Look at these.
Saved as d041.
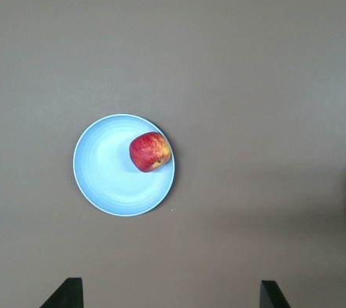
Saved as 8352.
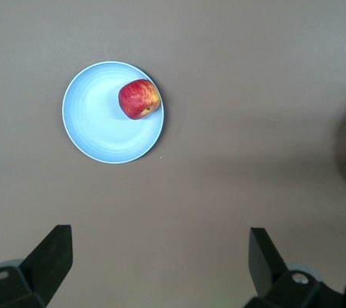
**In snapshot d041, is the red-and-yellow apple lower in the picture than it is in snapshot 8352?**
yes

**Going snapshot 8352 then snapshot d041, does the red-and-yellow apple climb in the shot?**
no

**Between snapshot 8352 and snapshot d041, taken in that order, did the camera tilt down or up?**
up

